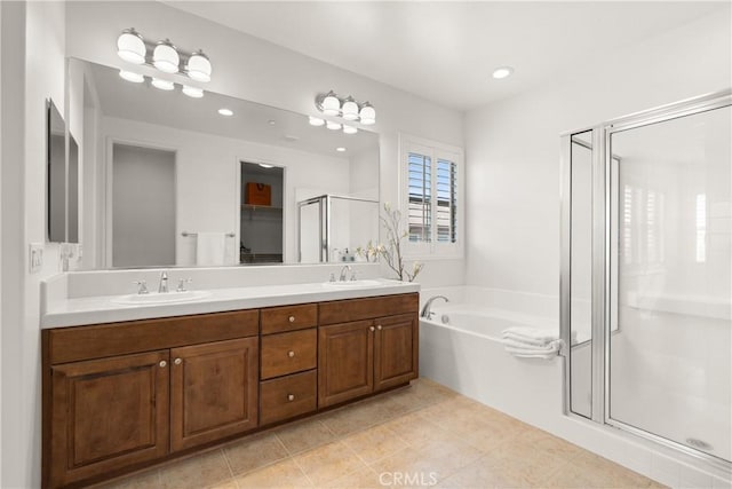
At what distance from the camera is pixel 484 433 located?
216 cm

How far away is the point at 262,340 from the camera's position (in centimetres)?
201

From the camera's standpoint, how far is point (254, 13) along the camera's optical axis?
2.32 m

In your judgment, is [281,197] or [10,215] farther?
[281,197]

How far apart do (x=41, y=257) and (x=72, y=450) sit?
0.84 m

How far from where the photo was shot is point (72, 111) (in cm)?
195

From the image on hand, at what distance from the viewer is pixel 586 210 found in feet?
6.82

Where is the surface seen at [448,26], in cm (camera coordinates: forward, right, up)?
(244, 57, 150)

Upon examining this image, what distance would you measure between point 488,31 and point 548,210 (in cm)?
159

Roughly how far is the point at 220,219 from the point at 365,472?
5.84 ft

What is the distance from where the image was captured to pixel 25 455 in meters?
1.25

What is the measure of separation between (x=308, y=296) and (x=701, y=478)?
211 cm

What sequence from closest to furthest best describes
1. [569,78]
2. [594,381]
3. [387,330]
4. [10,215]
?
[10,215] < [594,381] < [387,330] < [569,78]

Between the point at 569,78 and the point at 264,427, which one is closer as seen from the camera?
the point at 264,427

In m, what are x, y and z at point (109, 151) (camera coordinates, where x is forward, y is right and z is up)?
(2.12, -1.54, 0.56)

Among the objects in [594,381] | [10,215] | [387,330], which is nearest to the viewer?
[10,215]

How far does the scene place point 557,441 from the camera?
2.07m

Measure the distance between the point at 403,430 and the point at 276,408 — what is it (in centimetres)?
79

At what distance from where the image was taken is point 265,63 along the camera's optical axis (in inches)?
103

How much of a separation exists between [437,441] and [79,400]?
1.81m

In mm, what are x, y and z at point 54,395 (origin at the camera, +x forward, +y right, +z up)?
(1468, -1295, -627)

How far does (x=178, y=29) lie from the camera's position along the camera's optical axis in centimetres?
228

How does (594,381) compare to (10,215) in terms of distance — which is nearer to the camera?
(10,215)
